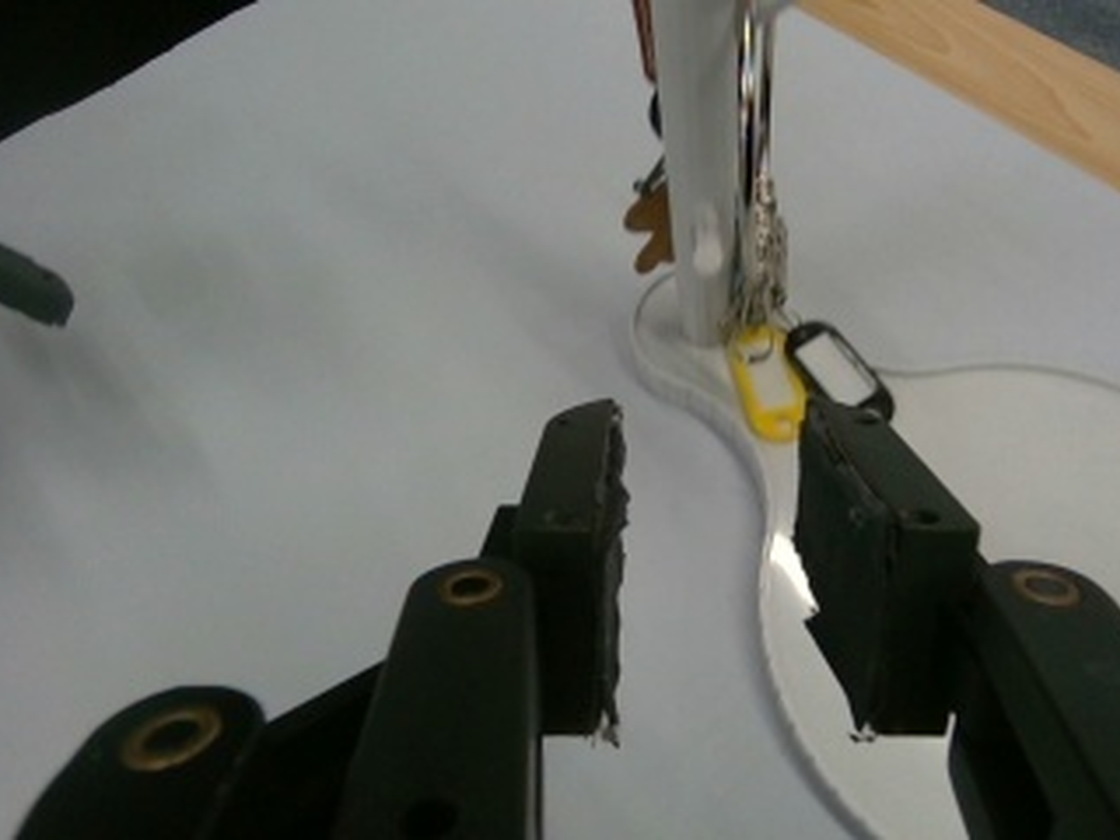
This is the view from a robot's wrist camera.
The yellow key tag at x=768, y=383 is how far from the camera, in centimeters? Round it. 27cm
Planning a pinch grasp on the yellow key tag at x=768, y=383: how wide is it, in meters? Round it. 0.02m
